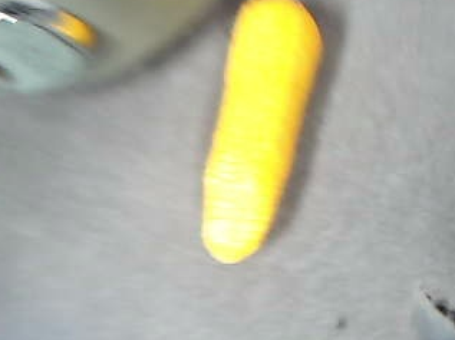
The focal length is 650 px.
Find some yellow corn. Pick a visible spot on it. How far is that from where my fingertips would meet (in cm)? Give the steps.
Where the fingertips would meet: pixel (200, 307), depth: about 13.4 cm
Yellow corn: pixel (277, 48), depth: about 31.0 cm
Forward = object depth - fingertip depth = 31.0 - 13.4 = 17.6 cm
Right of the fingertips: about 3.7 cm
Down from the fingertips: about -9.1 cm
Straight-line distance = sqrt(forward^2 + right^2 + down^2) = sqrt(17.6^2 + 3.7^2 + (-9.1)^2) = 20.2 cm
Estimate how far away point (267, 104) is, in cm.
30.9
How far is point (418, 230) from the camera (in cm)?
30.7
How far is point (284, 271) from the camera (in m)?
0.325
